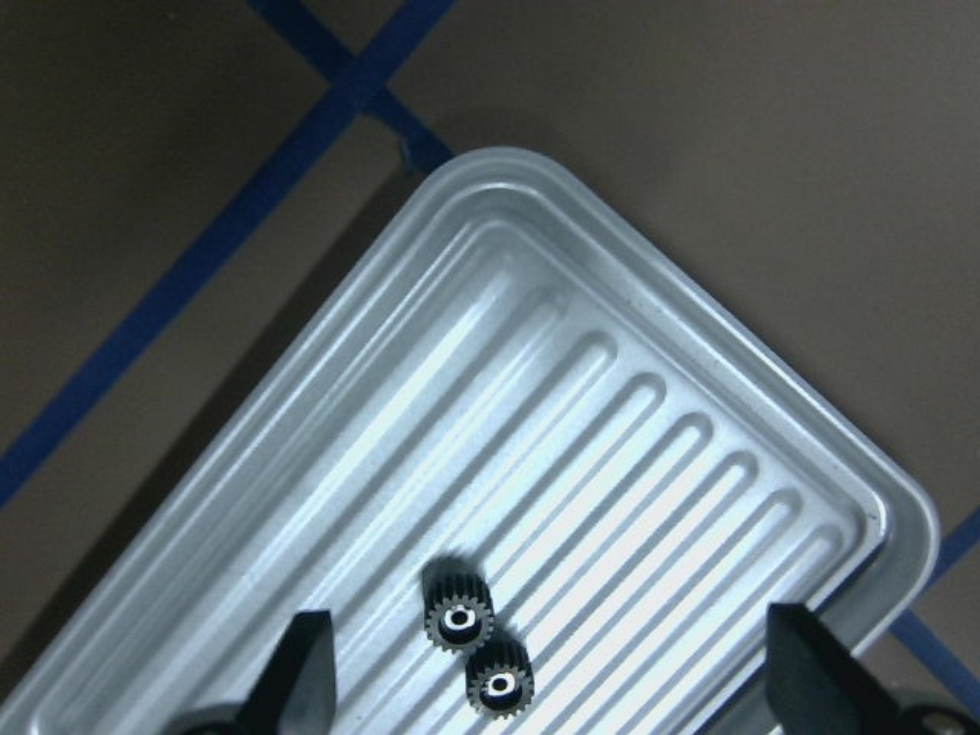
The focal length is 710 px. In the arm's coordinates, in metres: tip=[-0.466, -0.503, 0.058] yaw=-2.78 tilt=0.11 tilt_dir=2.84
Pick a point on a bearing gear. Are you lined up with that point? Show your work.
Bearing gear: at (498, 669)
Where the gripper would land: (513, 515)
Offset right in the image ≈ -0.006 m
Offset up in the image ≈ -0.048 m
Image right, in the arm's axes = (cos(yaw), sin(yaw)) = (cos(-2.78), sin(-2.78)) = (-0.935, -0.354)
Image up, in the arm's axes = (-sin(yaw), cos(yaw)) = (0.354, -0.935)
Move = offset right × image right + offset up × image up = -0.006 × (-0.935, -0.354) + (-0.048) × (0.354, -0.935) = (-0.011, 0.047) m
Goal = tip + move = (-0.466, -0.503) + (-0.011, 0.047) = (-0.477, -0.456) m
Distance to move = √((-0.011)² + 0.047²) = 0.048 m
Lined up (within 0.02 m)? 0.048 ≥ 0.02, so no
